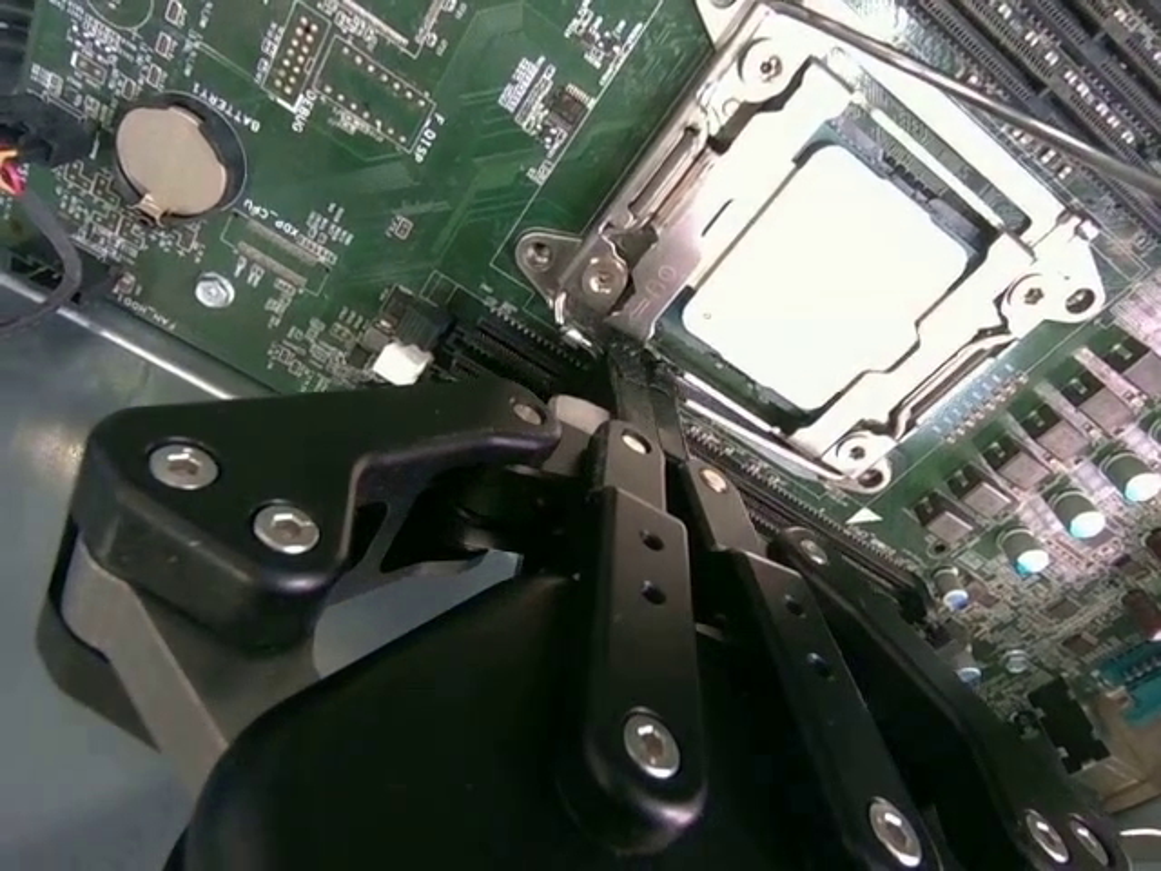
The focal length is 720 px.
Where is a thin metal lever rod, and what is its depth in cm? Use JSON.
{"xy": [1009, 113], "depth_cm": 12.4}
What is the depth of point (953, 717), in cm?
9.0
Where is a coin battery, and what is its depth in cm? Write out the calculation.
Location: (178, 155)
Opposite edges: (117, 169), (239, 143)
Size in the image = sqrt((239 - 117)**2 + (169 - 143)**2) = 125 px
Physical size ~ 2.3 cm
Distance = focal length * physical size / size in the image = 720 * 2.3 / 125 = 13.2 cm
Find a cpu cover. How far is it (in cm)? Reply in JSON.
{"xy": [1013, 313], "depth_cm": 14.0}
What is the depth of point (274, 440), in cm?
8.0
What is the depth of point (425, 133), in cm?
13.2
